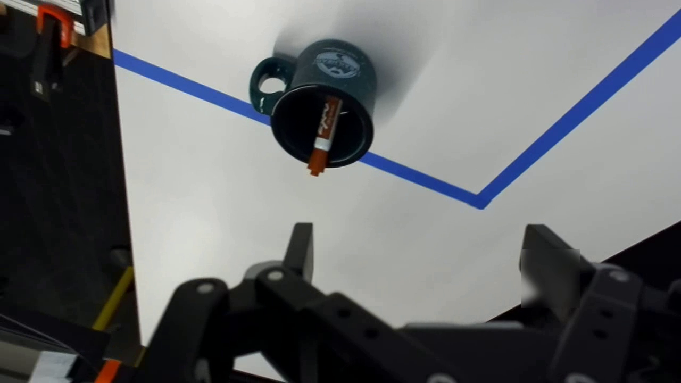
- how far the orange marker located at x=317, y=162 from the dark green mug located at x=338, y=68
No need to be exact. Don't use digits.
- nine centimetres
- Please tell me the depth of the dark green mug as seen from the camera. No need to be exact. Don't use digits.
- thirty-six centimetres
